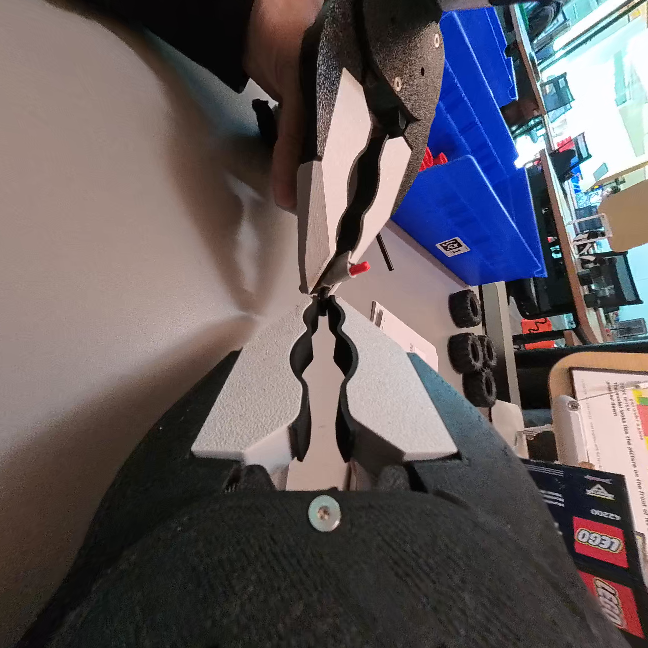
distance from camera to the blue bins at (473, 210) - 29.3 cm.
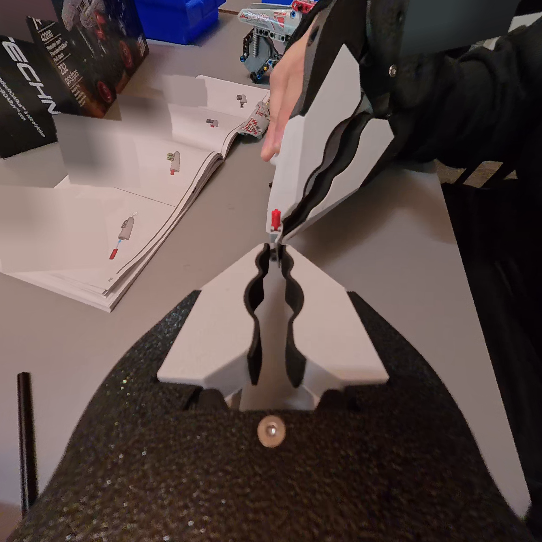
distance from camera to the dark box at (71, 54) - 24.9 cm.
